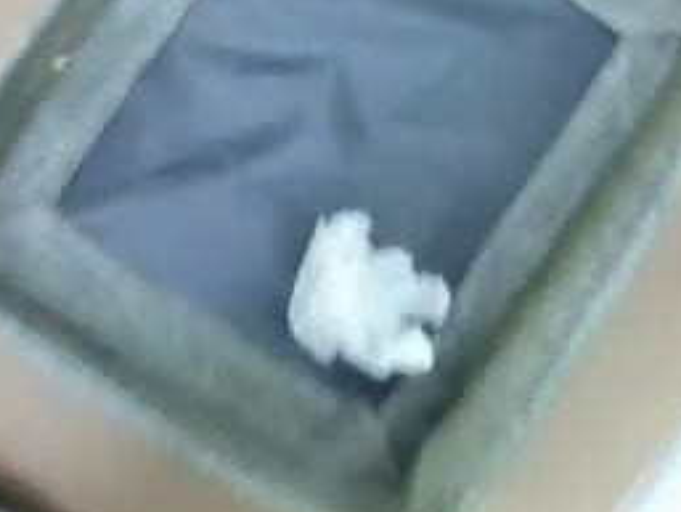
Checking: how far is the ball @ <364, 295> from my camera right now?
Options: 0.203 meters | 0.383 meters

0.383 meters

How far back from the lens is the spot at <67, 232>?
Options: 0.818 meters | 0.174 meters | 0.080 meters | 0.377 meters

0.377 meters

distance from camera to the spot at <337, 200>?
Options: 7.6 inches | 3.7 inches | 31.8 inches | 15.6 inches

15.6 inches

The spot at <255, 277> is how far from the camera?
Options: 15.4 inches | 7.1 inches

15.4 inches

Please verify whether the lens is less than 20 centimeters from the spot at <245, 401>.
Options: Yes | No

No

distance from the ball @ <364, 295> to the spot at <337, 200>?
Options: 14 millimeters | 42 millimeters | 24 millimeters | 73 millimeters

42 millimeters

